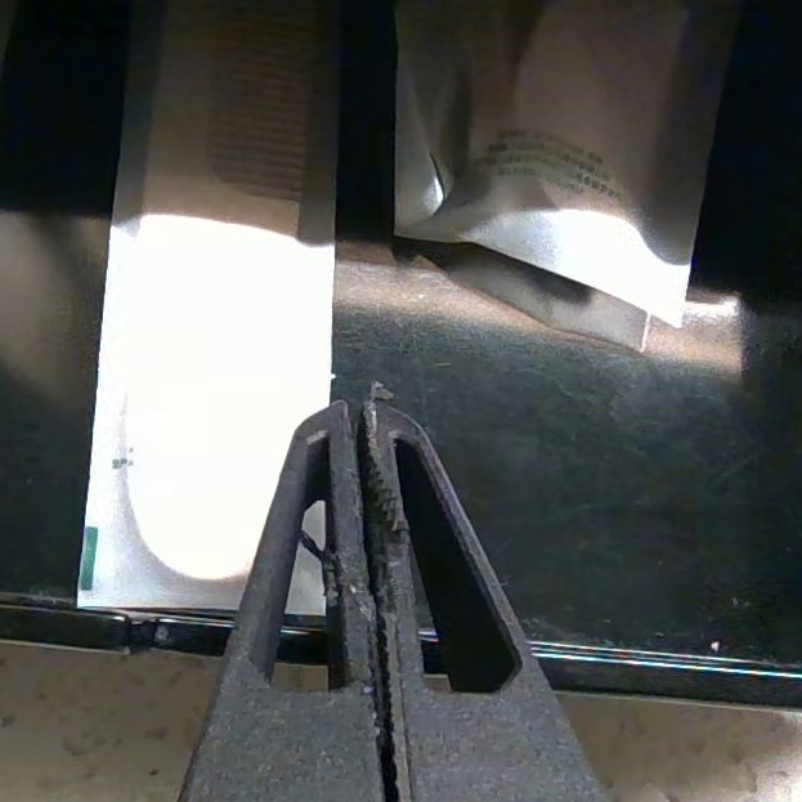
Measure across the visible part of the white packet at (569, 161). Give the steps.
Real span ~ 5.7 cm
Opposite edges: (397, 160), (706, 162)
Span in the image = sqrt((706 - 397)**2 + (162 - 160)**2) = 309 px
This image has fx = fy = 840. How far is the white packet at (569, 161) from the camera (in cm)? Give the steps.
Depth = focal length * real span / span in the image = 840 * 5.7 / 309 = 15.5 cm
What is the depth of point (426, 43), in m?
0.15
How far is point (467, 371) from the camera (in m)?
0.15
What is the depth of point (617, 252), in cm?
14.6
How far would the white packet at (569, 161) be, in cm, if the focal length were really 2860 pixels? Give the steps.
Depth = focal length * real span / span in the image = 2860 * 5.7 / 309 = 52.8 cm
